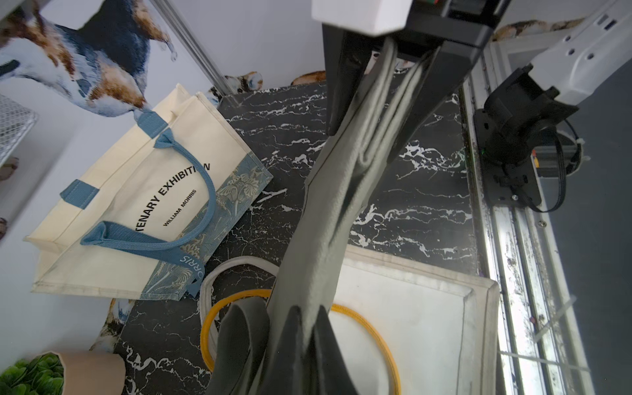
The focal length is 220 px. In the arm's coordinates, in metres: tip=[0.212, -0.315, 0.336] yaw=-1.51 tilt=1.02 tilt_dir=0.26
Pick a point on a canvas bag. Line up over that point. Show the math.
Canvas bag: pixel (143, 190)
Spot straight below the gripper: (309, 317)
Error right in the image ≈ -0.313 m
Error up in the image ≈ 0.178 m
Image right, in the arm's axes = (cos(yaw), sin(yaw)) = (cos(-1.51), sin(-1.51)) = (0.061, -0.998)
Image up, in the arm's axes = (-sin(yaw), cos(yaw)) = (0.998, 0.061)
Move = error right * image right + error up * image up = -0.313 * (0.061, -0.998) + 0.178 * (0.998, 0.061) = (0.159, 0.323) m
Goal = tip + move = (0.212, -0.315) + (0.159, 0.323) = (0.371, 0.008) m
Length of the move = sqrt(0.159^2 + 0.323^2) = 0.360 m
Lined up before the move (within 0.02 m)? 0.360 >= 0.02, so no
